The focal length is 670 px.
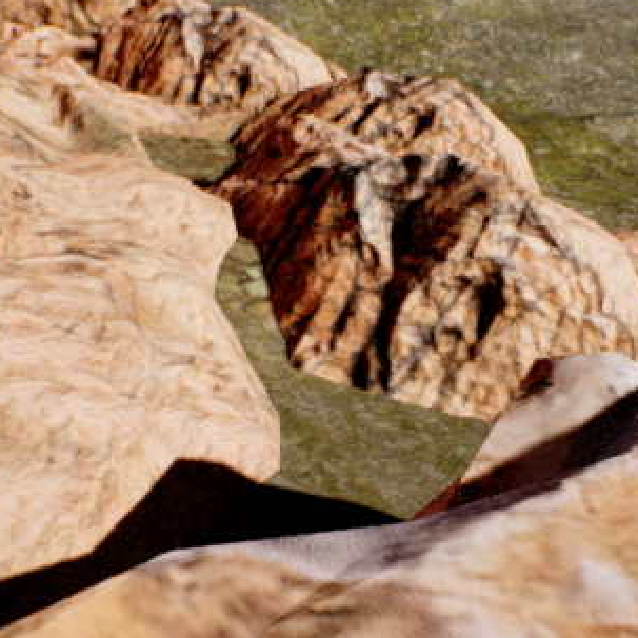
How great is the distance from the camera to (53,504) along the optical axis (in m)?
10.8

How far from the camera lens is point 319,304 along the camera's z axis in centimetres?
2015

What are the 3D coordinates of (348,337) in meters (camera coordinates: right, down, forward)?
(0.93, 0.62, 19.57)

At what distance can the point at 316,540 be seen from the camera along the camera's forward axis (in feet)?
14.3

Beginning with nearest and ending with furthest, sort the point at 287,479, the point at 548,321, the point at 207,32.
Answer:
1. the point at 287,479
2. the point at 548,321
3. the point at 207,32

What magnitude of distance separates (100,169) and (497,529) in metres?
23.2

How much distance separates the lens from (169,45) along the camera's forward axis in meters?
46.3

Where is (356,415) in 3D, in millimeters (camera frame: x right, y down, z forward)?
(1058, 2615, 17609)

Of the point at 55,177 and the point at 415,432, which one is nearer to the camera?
the point at 415,432

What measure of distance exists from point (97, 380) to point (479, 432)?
9.86 meters

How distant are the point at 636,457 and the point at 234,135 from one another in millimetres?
37413

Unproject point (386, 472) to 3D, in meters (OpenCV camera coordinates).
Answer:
(1.61, 3.61, 15.27)

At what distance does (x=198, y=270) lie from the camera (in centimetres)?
2061

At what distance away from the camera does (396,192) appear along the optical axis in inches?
879

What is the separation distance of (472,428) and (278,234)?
9260 mm

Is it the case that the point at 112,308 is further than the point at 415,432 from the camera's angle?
No

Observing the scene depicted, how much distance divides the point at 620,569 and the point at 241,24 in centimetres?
4751

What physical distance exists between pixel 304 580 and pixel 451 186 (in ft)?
63.3

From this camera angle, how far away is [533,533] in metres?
4.65

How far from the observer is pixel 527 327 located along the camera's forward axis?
18.8 meters

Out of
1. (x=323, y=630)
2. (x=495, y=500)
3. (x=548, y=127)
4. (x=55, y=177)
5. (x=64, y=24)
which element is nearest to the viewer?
(x=323, y=630)

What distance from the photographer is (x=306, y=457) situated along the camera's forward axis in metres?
15.4

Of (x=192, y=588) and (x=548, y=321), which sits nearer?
(x=192, y=588)
